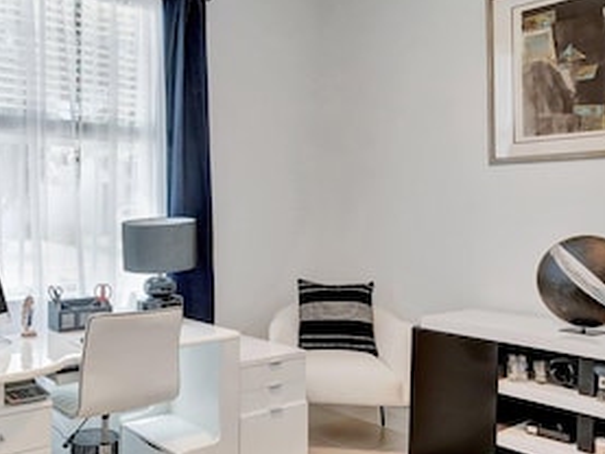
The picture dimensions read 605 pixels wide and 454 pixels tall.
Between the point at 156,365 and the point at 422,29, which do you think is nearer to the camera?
the point at 156,365

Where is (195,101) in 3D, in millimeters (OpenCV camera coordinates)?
(-603, -697, 3428)

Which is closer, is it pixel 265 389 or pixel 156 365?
pixel 156 365

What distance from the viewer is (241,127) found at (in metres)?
3.83

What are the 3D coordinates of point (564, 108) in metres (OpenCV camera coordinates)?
(1.18, -0.57, 3.29)

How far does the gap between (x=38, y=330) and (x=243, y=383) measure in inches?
39.0

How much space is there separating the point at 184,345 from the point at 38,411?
2.34 feet

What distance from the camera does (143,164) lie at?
129 inches

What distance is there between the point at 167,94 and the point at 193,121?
20 centimetres

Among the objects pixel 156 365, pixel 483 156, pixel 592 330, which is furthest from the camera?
pixel 483 156

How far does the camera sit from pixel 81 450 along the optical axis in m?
2.81

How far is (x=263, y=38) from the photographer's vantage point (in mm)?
3930

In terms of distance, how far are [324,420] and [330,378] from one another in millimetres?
782

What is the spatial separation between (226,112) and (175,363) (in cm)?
170

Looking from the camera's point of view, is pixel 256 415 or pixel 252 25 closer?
pixel 256 415

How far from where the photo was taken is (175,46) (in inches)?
132

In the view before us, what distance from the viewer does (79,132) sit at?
2.97 meters

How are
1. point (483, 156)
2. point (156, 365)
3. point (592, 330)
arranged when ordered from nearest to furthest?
1. point (156, 365)
2. point (592, 330)
3. point (483, 156)

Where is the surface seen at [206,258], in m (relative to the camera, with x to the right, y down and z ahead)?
(-0.55, 0.18, 3.50)

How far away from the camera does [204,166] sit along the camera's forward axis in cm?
346

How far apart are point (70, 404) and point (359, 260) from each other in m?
2.11

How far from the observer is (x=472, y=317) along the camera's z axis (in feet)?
10.7

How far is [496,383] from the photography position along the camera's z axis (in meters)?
3.06
